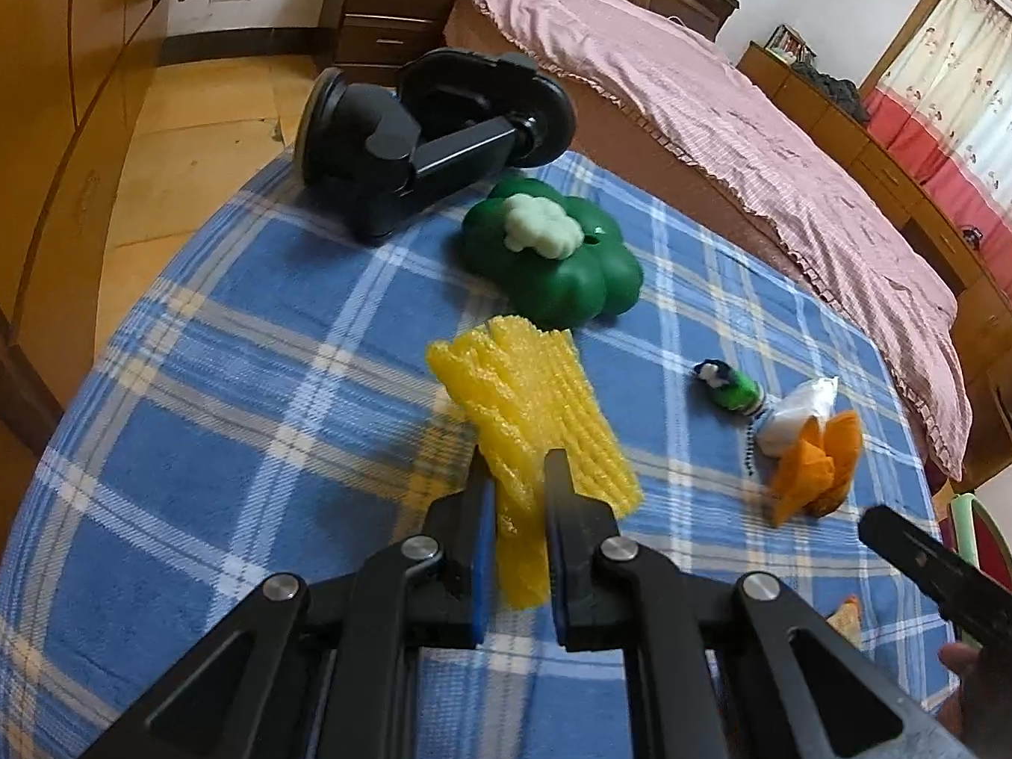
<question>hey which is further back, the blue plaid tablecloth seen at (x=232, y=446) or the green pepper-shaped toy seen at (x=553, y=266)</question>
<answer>green pepper-shaped toy</answer>
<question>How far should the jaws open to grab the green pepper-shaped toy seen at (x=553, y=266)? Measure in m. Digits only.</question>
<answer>0.087</answer>
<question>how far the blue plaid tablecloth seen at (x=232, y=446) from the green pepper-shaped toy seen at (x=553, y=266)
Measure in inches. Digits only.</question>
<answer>5.8</answer>
